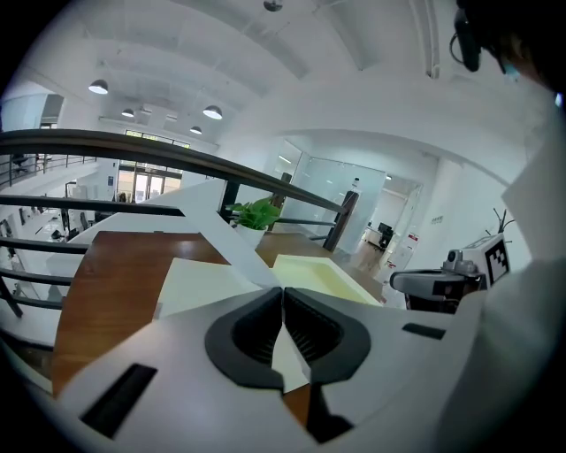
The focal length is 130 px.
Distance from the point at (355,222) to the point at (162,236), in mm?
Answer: 3742 mm.
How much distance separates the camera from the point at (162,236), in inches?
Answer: 13.7 in.
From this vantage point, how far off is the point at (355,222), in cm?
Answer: 326.3 cm.
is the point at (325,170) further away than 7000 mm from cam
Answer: No.
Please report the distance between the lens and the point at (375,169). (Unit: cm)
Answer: 286.8 cm.
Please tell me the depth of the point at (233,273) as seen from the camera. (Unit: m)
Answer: 0.336 m.
